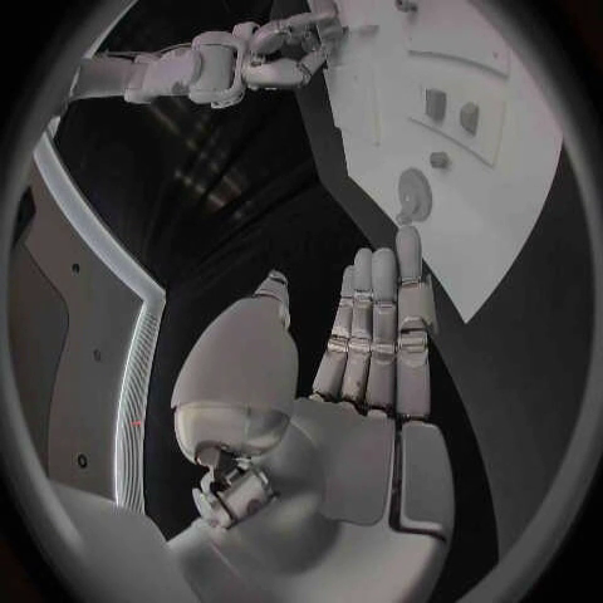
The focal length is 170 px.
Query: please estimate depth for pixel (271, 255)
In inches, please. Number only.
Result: 43.9
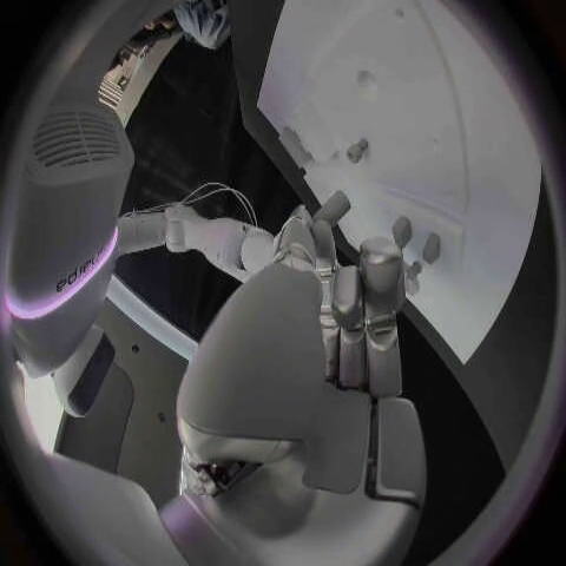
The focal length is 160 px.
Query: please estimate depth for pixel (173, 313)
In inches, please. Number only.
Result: 58.8
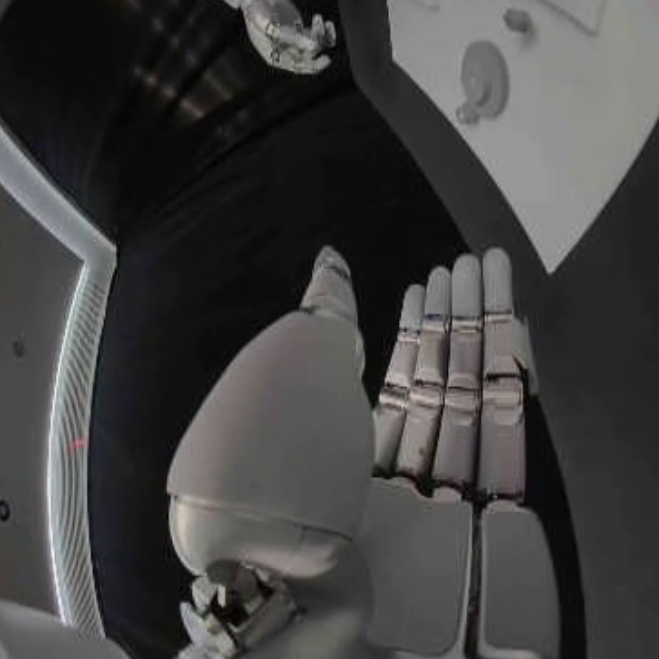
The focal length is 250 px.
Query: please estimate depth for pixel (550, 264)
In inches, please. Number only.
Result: 6.7
